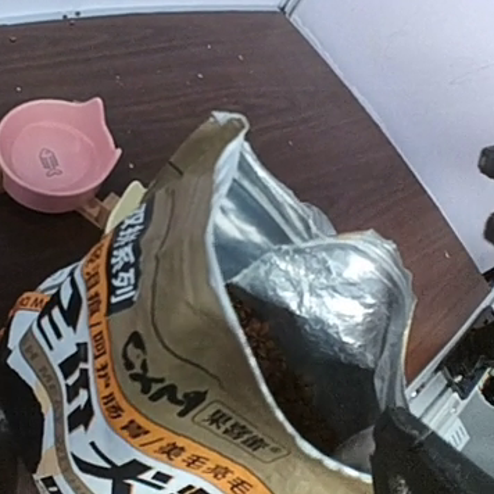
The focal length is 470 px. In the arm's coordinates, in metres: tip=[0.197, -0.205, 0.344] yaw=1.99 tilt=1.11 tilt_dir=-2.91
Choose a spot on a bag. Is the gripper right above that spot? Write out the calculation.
Bag: pixel (139, 404)
Going straight down, the gripper lands at: (100, 465)
Error right in the picture ≈ 0.005 m
Error up in the picture ≈ 0.022 m
Picture right, in the arm's axes = (cos(yaw), sin(yaw)) = (cos(1.99), sin(1.99)) = (-0.407, 0.913)
Picture up, in the arm's axes = (-sin(yaw), cos(yaw)) = (-0.913, -0.407)
Move = error right · picture right + error up · picture up = 0.005 · (-0.407, 0.913) + 0.022 · (-0.913, -0.407) = (-0.022, -0.004) m
New position = tip + move = (0.197, -0.205) + (-0.022, -0.004) = (0.175, -0.209) m
Distance to move = √((-0.022)² + (-0.004)²) = 0.022 m
Lined up (within 0.02 m)? 0.022 ≥ 0.02, so no
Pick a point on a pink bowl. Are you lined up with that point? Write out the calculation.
Pink bowl: pixel (56, 149)
Going straight down, the gripper lands at: (100, 465)
Error right in the picture ≈ -0.050 m
Error up in the picture ≈ 0.331 m
Picture right, in the arm's axes = (cos(yaw), sin(yaw)) = (cos(1.99), sin(1.99)) = (-0.407, 0.913)
Picture up, in the arm's axes = (-sin(yaw), cos(yaw)) = (-0.913, -0.407)
Move = error right · picture right + error up · picture up = -0.050 · (-0.407, 0.913) + 0.331 · (-0.913, -0.407) = (-0.282, -0.180) m
New position = tip + move = (0.197, -0.205) + (-0.282, -0.180) = (-0.085, -0.385) m
Distance to move = √((-0.282)² + (-0.180)²) = 0.335 m
Lined up (within 0.02 m)? 0.335 ≥ 0.02, so no
